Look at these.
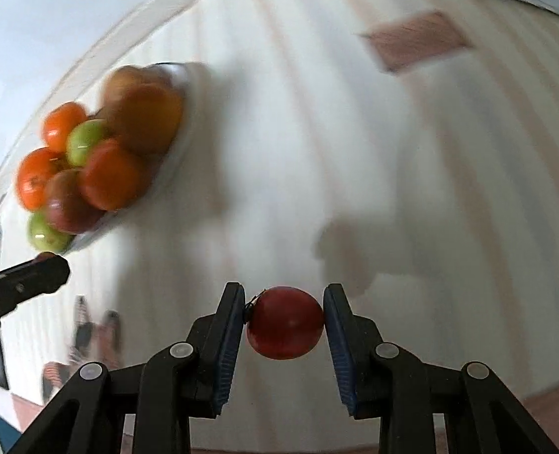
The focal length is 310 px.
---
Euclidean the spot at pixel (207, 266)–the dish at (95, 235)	0.16 metres
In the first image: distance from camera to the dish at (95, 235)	0.29 metres
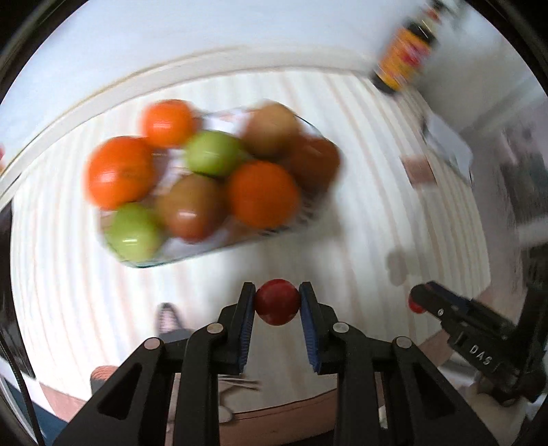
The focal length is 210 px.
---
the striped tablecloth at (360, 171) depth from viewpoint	0.27 metres
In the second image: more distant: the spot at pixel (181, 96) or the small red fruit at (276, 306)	the spot at pixel (181, 96)
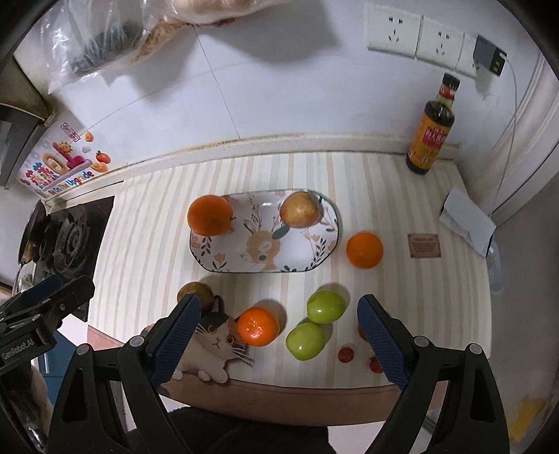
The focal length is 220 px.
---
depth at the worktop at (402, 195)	0.40 metres
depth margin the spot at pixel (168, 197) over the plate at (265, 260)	0.11 metres
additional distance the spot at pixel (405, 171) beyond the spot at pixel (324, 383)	0.12 metres
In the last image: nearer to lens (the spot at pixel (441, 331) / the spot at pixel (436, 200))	the spot at pixel (441, 331)
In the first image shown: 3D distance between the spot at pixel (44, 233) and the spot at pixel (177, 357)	0.29 metres
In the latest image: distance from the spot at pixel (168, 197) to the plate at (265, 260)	0.32 metres
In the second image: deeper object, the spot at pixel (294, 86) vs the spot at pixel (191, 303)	the spot at pixel (294, 86)
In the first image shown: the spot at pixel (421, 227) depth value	0.16 metres
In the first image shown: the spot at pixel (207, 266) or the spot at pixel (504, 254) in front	the spot at pixel (504, 254)
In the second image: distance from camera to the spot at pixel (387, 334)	0.23 metres
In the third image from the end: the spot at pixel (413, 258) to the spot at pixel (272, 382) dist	0.12 metres
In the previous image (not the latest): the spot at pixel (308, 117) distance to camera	0.27 metres
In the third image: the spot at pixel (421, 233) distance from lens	0.36 metres
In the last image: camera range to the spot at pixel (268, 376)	0.31 metres
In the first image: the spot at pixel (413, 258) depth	0.16 metres
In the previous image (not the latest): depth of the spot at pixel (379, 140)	0.28 metres
